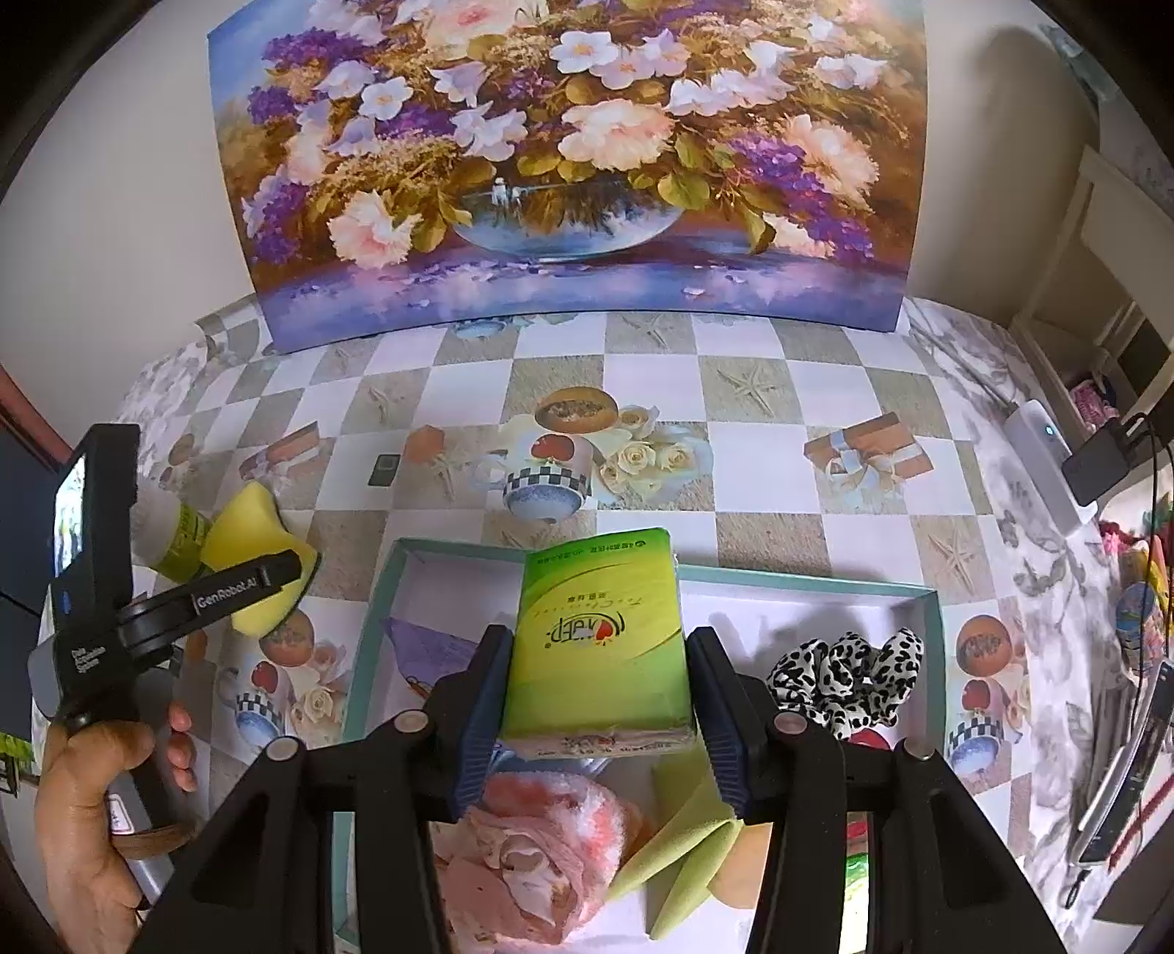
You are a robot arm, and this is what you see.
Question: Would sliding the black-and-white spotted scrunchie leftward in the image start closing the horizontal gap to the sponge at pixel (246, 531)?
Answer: yes

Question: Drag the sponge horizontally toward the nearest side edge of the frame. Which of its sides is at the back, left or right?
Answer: right

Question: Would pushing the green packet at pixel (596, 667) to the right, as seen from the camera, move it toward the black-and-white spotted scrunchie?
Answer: yes

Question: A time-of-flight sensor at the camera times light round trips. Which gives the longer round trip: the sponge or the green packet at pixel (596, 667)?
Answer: the sponge

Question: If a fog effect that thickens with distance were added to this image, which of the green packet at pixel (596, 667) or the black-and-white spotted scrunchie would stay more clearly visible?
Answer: the green packet

